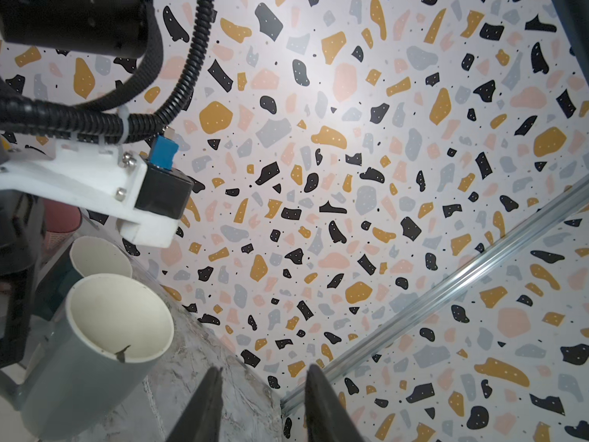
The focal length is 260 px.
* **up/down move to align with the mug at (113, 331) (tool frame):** Down: 90 mm
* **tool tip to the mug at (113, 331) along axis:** 106 mm
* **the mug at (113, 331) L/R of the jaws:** Left
